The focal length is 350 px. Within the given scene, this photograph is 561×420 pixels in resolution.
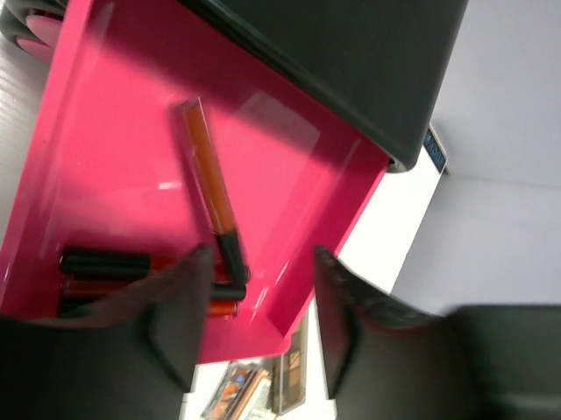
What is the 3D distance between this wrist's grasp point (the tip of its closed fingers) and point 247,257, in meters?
0.066

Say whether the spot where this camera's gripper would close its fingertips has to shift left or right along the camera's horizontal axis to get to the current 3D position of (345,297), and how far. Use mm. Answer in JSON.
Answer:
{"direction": "right", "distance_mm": 23}

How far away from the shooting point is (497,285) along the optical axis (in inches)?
21.34

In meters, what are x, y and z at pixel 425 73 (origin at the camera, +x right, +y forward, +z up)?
(0.076, 0.172, 0.070)

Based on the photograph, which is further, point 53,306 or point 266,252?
point 266,252

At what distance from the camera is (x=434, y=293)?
0.595 m

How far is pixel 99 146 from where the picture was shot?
138mm

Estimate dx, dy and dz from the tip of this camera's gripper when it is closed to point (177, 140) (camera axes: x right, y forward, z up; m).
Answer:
(-0.039, 0.008, 0.050)

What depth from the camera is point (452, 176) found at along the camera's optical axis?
0.671 meters

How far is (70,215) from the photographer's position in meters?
0.144

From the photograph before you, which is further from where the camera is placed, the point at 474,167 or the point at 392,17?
the point at 474,167

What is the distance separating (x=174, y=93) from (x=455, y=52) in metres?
0.396

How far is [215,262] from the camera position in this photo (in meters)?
0.198

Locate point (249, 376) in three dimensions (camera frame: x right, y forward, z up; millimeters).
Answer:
(-27, 383, -183)

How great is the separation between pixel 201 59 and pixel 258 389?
35.1 cm

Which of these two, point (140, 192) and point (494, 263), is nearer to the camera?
point (140, 192)

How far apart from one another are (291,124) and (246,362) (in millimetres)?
299

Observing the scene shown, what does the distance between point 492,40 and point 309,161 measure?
31.3 centimetres

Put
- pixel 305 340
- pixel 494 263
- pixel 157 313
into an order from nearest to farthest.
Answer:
pixel 157 313 → pixel 305 340 → pixel 494 263

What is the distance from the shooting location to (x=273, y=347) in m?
0.225

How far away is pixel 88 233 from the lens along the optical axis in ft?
0.495

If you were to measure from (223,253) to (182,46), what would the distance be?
0.339 ft

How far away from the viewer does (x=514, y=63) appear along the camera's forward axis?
1.254 ft

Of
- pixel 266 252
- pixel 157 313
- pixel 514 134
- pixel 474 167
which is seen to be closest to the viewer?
pixel 157 313

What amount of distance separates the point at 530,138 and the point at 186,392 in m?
0.556

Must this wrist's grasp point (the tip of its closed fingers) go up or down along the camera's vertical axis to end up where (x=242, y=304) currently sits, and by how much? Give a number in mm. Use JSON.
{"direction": "down", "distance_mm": 43}

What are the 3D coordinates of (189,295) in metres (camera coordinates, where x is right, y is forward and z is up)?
(-0.027, 0.112, -0.027)
